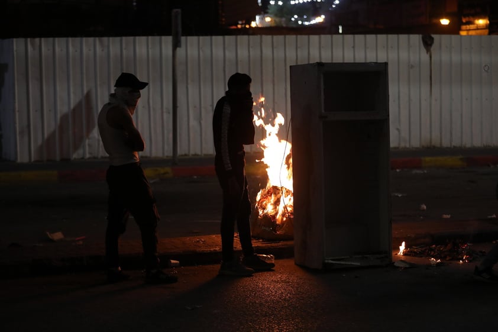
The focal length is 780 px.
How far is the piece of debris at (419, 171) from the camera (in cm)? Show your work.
Endpoints: (410, 171), (427, 171)
Actual span ≈ 32.8 cm
Span in pixels = 427 - 410 = 17 px
Depth = focal length × actual span / span in pixels = 780 × 32.8 / 17 = 1504.9 cm
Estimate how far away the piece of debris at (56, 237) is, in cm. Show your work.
Endpoints: (47, 236), (64, 236)
Actual span ≈ 17.7 cm
Span in pixels = 64 - 47 = 17 px
Depth = focal length × actual span / span in pixels = 780 × 17.7 / 17 = 812.1 cm
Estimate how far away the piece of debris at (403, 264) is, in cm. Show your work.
Endpoints: (393, 262), (414, 266)
Actual span ≈ 18.8 cm
Span in pixels = √((414 - 393)² + (266 - 262)²) = 21 px
Depth = focal length × actual span / span in pixels = 780 × 18.8 / 21 = 698.3 cm
